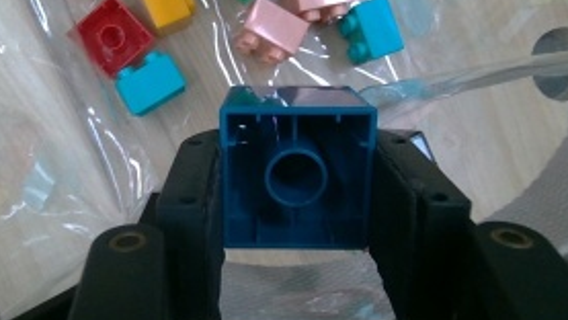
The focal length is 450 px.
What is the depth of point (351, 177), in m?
0.100
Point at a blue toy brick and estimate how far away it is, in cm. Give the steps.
Position in the image: (152, 83)
Opposite edges: (124, 98), (175, 67)
Apparent span = √((175 - 124)² + (98 - 67)²) = 60 px
Physical span ≈ 3.0 cm
Depth = focal length · physical span / apparent span = 450 · 3.0 / 60 = 22.5 cm
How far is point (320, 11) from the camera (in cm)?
24.8
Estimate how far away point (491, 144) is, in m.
0.296
